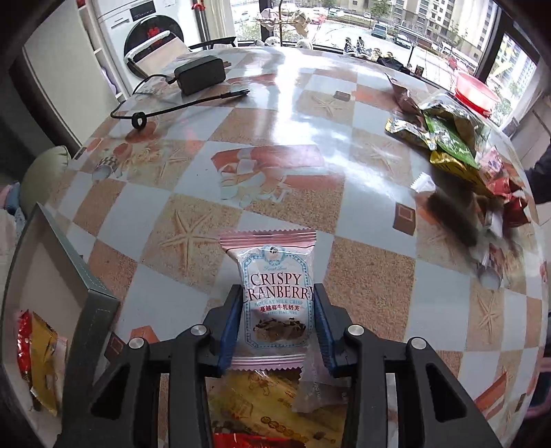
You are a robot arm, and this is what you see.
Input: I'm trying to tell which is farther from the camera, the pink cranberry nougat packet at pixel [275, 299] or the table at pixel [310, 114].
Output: table
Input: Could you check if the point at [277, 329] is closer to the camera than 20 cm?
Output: yes
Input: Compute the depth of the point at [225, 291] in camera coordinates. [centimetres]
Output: 12.8
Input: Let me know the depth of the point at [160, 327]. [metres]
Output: 0.118
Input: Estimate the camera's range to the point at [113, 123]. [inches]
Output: 8.9
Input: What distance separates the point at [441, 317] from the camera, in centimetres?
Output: 11.3
